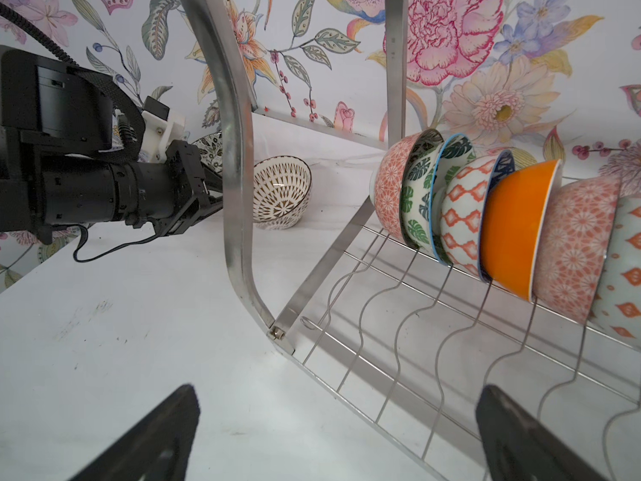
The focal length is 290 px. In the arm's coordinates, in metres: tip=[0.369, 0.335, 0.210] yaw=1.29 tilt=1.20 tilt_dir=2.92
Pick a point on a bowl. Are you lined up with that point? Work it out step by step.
Bowl: at (631, 308)
Spot straight below the gripper: (367, 466)
Offset right in the picture: about 0.187 m
Offset up in the picture: about 0.066 m
Picture right, in the arm's axes = (cos(yaw), sin(yaw)) = (cos(1.29), sin(1.29)) = (0.277, 0.961)
Picture up, in the arm's axes = (-sin(yaw), cos(yaw)) = (-0.961, 0.277)
Move = offset right * picture right + offset up * picture up = 0.187 * (0.277, 0.961) + 0.066 * (-0.961, 0.277) = (-0.012, 0.198) m
Goal = tip + move = (0.369, 0.335) + (-0.012, 0.198) = (0.357, 0.533) m
Length of the move = sqrt((-0.012)^2 + 0.198^2) = 0.198 m
Lined up (within 0.02 m)? 0.198 >= 0.02, so no
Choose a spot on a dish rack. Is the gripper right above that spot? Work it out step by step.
Dish rack: at (392, 326)
Spot straight below the gripper: (367, 466)
Offset right in the picture: about 0.037 m
Offset up in the picture: about 0.113 m
Picture right, in the arm's axes = (cos(yaw), sin(yaw)) = (cos(1.29), sin(1.29)) = (0.277, 0.961)
Picture up, in the arm's axes = (-sin(yaw), cos(yaw)) = (-0.961, 0.277)
Move = offset right * picture right + offset up * picture up = 0.037 * (0.277, 0.961) + 0.113 * (-0.961, 0.277) = (-0.098, 0.067) m
Goal = tip + move = (0.369, 0.335) + (-0.098, 0.067) = (0.271, 0.402) m
Length of the move = sqrt((-0.098)^2 + 0.067^2) = 0.119 m
Lined up (within 0.02 m)? 0.119 >= 0.02, so no
